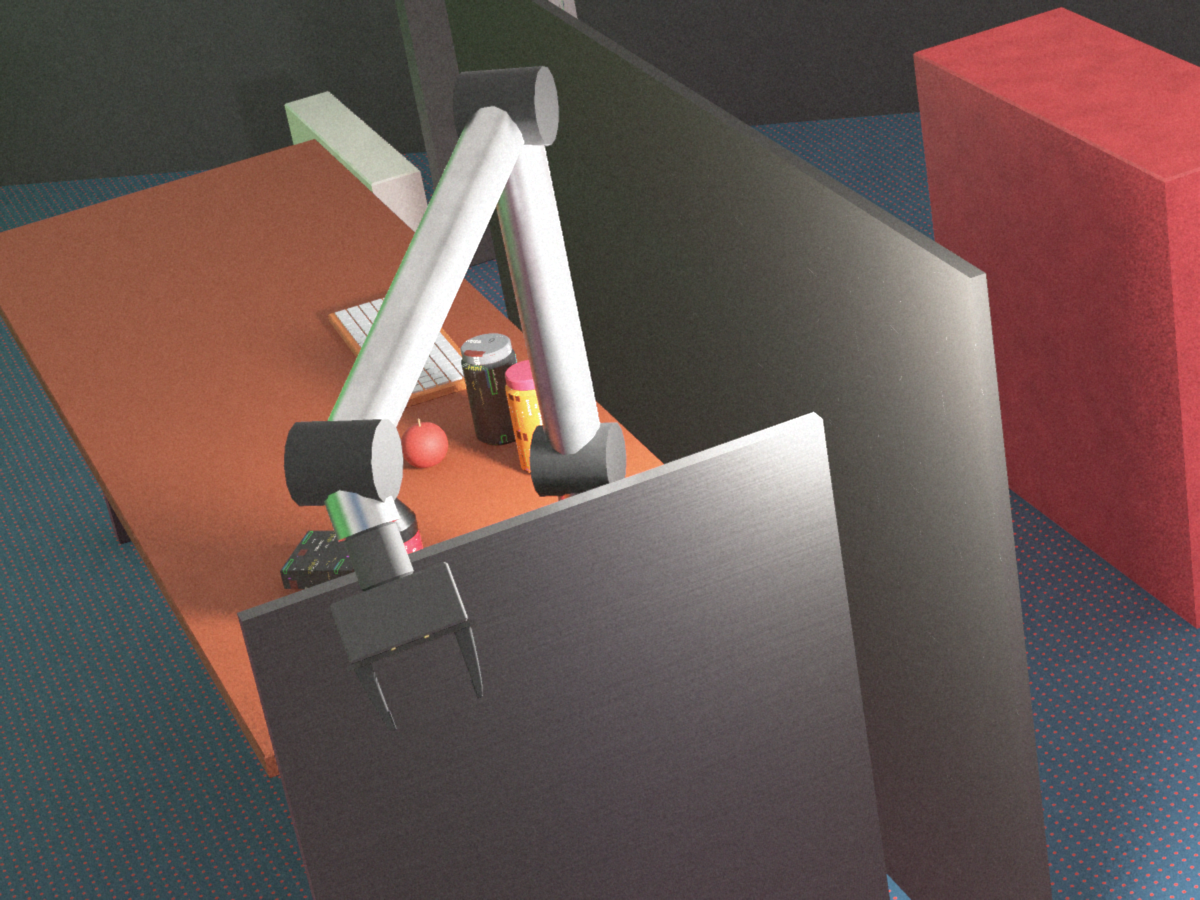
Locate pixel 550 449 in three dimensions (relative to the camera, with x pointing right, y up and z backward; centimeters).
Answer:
(-5.6, 0.1, -300.8)

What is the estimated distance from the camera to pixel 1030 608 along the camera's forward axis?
179.99 inches

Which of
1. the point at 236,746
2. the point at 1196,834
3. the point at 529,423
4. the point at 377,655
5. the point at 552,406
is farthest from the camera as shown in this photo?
the point at 236,746

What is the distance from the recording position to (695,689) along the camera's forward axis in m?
2.92

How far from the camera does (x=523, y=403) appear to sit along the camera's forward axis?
132.59 inches

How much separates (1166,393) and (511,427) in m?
1.28

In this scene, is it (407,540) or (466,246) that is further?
(407,540)

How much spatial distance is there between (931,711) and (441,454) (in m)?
0.75

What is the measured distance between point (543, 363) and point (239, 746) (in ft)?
6.06

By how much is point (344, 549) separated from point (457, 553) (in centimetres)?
56.0

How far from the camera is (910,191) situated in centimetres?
626.3

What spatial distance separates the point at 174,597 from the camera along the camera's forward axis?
3.30 meters

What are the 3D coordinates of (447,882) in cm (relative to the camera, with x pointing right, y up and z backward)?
(-16.6, -47.1, -289.2)

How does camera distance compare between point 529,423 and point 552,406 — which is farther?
point 529,423

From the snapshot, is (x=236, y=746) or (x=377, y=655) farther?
(x=236, y=746)

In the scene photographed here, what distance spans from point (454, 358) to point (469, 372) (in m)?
0.27

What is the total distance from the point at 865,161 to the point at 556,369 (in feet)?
11.96

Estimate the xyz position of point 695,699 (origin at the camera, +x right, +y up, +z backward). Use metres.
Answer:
(0.105, -0.275, -2.929)

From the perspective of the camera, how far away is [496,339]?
3.49m

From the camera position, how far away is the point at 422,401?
3.67 m

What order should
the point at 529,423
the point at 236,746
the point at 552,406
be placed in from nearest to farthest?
the point at 552,406, the point at 529,423, the point at 236,746

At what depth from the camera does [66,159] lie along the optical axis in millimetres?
7258

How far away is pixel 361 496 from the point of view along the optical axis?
2550 mm
